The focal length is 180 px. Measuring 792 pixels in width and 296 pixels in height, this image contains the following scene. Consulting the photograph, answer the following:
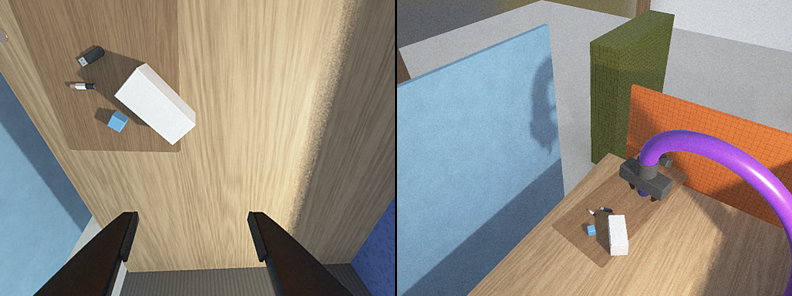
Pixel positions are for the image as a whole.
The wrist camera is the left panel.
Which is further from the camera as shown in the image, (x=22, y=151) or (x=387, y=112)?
(x=22, y=151)

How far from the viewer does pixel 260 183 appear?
0.466m

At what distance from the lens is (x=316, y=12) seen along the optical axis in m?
0.276

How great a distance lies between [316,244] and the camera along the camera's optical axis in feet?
2.026

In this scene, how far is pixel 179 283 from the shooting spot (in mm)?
675

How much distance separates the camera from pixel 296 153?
16.46 inches

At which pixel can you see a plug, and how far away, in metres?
[92, 56], 0.296 metres

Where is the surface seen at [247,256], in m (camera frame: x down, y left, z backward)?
(0.396, -0.179, -0.660)

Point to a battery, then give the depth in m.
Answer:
(83, 86), 0.319 m

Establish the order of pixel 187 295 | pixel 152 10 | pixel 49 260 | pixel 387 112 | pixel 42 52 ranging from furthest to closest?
pixel 49 260, pixel 187 295, pixel 387 112, pixel 42 52, pixel 152 10

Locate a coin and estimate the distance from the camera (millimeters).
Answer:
(0, 35), 282 millimeters

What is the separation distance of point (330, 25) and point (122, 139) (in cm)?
43.0

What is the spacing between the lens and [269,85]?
0.334m

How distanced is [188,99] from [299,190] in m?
0.380

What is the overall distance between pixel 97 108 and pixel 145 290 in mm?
690

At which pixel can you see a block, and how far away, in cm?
(157,104), 28.6 cm

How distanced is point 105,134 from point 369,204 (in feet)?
2.350

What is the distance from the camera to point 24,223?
25.06 inches

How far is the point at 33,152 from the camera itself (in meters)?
0.691

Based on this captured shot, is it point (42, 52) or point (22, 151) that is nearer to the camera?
point (42, 52)

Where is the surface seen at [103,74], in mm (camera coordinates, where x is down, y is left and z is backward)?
(-136, 174, -318)
